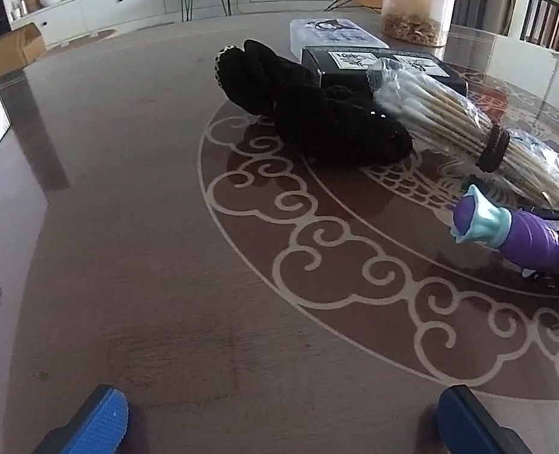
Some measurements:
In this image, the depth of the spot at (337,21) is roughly 0.288 metres.
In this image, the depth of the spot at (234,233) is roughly 0.154 metres.
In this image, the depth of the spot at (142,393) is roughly 0.105 metres.
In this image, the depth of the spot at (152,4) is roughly 2.114 metres.
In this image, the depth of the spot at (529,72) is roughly 0.346 metres.
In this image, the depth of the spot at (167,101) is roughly 0.247 metres.
